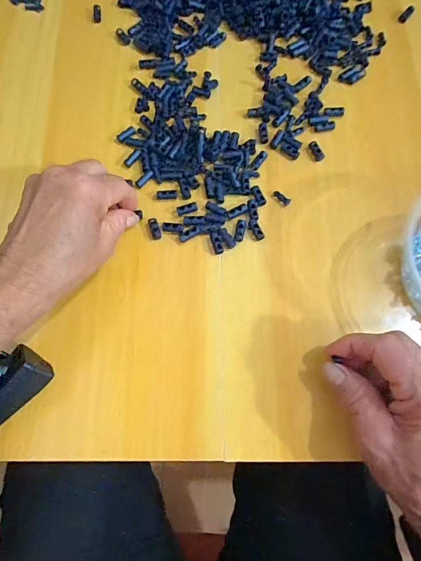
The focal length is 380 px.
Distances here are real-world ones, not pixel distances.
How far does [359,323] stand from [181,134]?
0.232 meters

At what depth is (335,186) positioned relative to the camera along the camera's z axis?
1.109 ft

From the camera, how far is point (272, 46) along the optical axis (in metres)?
0.382

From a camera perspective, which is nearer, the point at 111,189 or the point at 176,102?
the point at 111,189

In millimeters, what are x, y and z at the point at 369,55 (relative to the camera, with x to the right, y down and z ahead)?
(161, -227, 379)

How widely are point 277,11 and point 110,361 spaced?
0.379 meters

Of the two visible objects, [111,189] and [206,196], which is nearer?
[111,189]

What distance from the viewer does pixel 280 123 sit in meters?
0.356

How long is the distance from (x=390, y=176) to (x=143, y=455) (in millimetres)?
312

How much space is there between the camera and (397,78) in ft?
1.220

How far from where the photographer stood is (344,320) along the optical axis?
301 millimetres

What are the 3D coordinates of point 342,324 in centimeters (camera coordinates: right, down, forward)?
(10.5, 3.5, 29.9)

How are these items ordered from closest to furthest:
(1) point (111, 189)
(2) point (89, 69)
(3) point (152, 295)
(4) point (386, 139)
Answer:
(1) point (111, 189), (3) point (152, 295), (4) point (386, 139), (2) point (89, 69)

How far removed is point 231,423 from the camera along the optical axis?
279mm

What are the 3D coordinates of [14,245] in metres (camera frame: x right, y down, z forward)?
(-0.125, -0.022, 0.240)

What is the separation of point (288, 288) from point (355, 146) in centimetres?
15.3

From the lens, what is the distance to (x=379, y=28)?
1.277 ft

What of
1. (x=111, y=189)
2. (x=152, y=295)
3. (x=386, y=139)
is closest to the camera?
(x=111, y=189)

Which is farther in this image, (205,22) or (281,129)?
(205,22)

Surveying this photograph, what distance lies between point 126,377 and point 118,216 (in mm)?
128

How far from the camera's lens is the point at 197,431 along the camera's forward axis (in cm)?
27.8

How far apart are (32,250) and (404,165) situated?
31.8 centimetres

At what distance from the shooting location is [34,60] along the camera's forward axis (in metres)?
0.395
